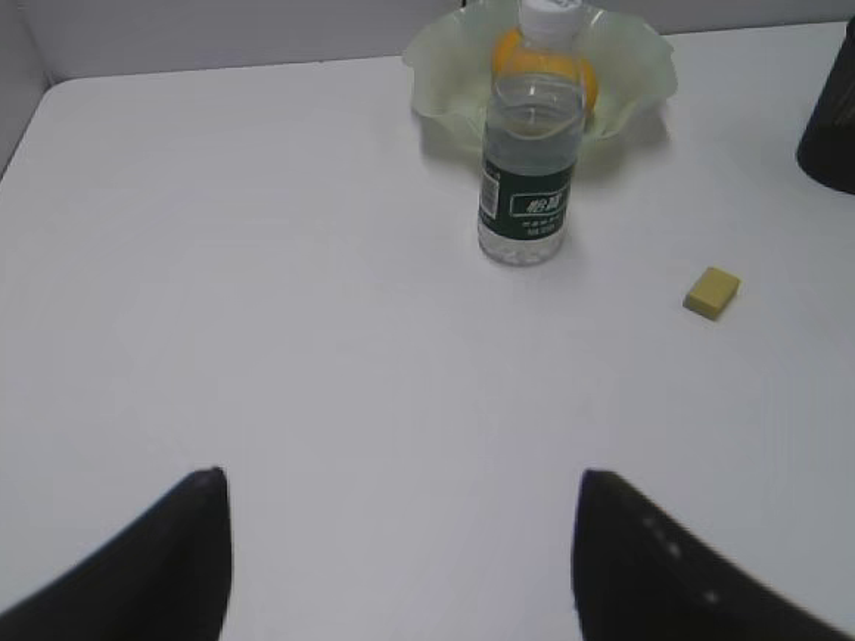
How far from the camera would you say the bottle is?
From the look of it, the bottle is 417 mm from the camera.
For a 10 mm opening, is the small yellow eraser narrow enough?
no
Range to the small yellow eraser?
From the lens, the small yellow eraser is about 456 mm away.
